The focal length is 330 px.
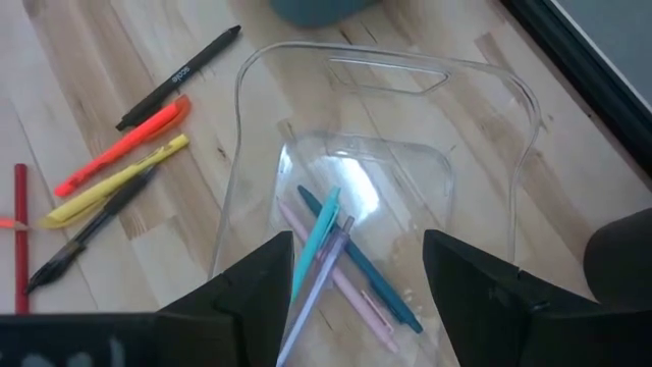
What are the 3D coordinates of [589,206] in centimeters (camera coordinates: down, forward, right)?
(1.7, 27.2, 21.8)

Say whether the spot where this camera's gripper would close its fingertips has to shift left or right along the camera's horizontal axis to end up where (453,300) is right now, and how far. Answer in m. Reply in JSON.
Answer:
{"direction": "right", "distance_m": 0.022}

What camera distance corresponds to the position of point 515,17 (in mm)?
313

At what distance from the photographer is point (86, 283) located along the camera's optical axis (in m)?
0.266

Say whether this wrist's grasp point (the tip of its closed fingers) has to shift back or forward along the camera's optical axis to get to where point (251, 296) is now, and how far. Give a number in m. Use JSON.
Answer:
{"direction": "back", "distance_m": 0.045}

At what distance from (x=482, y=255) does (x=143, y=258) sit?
10.62 inches

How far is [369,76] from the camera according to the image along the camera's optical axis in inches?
11.90

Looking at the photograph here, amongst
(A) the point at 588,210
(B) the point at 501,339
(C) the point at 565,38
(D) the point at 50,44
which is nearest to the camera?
(B) the point at 501,339

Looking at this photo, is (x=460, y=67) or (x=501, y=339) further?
(x=460, y=67)

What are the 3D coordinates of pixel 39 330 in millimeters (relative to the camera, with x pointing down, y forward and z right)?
(16, 35, -31)

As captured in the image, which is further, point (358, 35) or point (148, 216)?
point (358, 35)

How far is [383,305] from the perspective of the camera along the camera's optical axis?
0.257 metres

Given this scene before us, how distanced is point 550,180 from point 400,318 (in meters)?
0.172

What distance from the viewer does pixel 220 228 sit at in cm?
27.4

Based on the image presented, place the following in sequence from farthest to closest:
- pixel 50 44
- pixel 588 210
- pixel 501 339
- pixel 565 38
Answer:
1. pixel 50 44
2. pixel 565 38
3. pixel 588 210
4. pixel 501 339

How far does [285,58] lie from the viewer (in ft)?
1.011

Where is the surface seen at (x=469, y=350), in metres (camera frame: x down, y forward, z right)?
(0.040, 0.079, 0.034)

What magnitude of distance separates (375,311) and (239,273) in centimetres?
20.6

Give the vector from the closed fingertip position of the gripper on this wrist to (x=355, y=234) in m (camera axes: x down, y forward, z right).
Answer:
(0.022, 0.162, 0.012)

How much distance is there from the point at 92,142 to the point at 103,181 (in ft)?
0.147

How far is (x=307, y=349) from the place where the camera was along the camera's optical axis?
0.828 ft

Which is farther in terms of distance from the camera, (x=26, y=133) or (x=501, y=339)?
(x=26, y=133)

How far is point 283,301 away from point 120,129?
0.279 meters

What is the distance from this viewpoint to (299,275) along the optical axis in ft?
0.822

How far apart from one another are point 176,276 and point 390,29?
29.1 cm

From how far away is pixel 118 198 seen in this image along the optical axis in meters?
0.276

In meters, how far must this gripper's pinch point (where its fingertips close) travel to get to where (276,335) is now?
0.040
